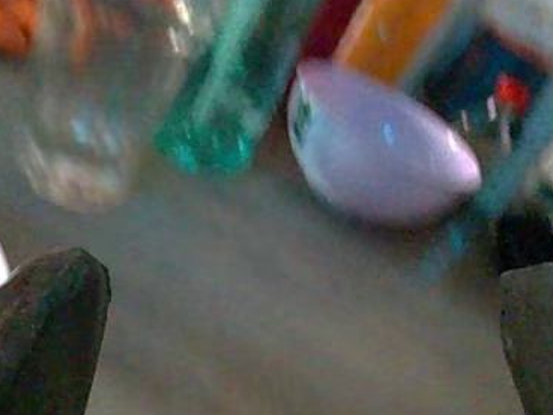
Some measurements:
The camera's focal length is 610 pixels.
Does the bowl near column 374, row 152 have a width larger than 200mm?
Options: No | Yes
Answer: No
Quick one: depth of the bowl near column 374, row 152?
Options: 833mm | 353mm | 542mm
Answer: 353mm
